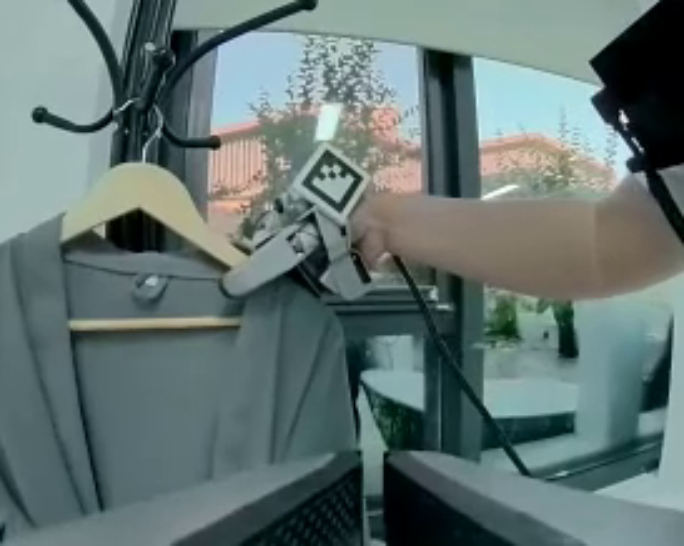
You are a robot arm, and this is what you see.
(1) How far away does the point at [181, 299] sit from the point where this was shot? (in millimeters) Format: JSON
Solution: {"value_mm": 363}
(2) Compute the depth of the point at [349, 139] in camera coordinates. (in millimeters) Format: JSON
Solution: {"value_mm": 948}
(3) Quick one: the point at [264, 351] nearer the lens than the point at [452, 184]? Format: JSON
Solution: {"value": true}
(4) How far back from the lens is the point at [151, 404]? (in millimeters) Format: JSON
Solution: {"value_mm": 339}
